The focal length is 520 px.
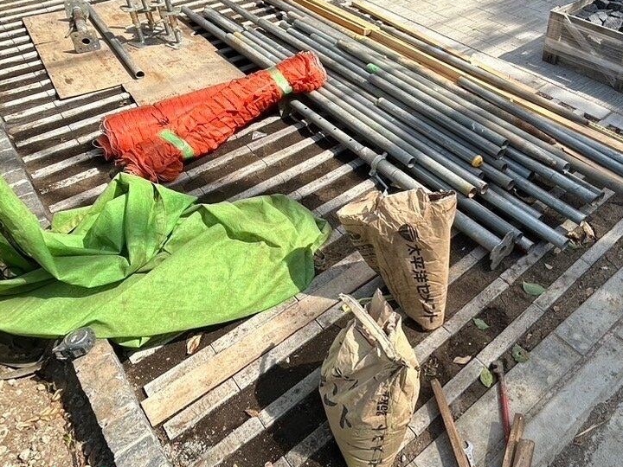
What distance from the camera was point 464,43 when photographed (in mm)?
5765

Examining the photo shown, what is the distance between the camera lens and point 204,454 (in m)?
2.97

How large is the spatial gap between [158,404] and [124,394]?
19cm

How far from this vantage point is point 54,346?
339 centimetres

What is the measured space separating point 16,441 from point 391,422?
74.6 inches

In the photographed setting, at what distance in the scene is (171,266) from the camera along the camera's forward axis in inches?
139

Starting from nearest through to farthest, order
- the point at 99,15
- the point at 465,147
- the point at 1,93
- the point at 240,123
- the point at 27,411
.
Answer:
the point at 27,411
the point at 465,147
the point at 240,123
the point at 1,93
the point at 99,15

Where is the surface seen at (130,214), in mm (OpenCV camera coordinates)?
(-1057, -155, 3530)

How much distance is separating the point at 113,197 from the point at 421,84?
2804 millimetres

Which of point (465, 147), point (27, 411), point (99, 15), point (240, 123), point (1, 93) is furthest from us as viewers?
point (99, 15)

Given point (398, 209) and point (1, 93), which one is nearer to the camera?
point (398, 209)

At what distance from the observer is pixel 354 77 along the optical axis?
16.6 ft

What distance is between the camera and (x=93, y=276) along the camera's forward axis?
3393mm

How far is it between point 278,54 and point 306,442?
398cm

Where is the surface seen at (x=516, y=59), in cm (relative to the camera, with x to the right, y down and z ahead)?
(234, -198, 541)

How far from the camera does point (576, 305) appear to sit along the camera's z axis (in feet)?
10.6

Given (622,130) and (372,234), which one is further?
(622,130)

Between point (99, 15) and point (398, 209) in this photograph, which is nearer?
point (398, 209)

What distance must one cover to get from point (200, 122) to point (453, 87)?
2.36m

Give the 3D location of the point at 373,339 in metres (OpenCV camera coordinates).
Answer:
(0.29, 0.43, 2.29)

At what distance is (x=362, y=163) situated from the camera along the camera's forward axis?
4442mm

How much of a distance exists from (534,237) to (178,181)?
111 inches

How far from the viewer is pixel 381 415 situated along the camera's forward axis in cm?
242
